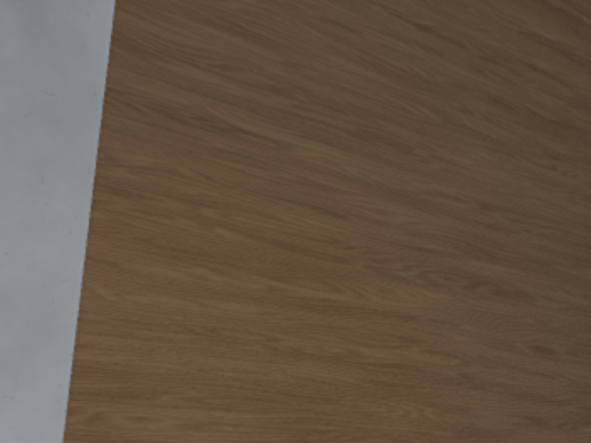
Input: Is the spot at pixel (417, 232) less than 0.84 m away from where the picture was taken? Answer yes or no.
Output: No.
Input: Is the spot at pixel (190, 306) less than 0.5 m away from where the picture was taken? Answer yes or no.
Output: No.
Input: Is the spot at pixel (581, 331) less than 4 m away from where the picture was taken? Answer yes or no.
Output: Yes.
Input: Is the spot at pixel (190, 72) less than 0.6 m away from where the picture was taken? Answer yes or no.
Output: No.
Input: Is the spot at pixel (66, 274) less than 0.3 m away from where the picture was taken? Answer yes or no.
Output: No.
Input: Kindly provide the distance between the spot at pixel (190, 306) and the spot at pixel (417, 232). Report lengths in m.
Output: 0.59
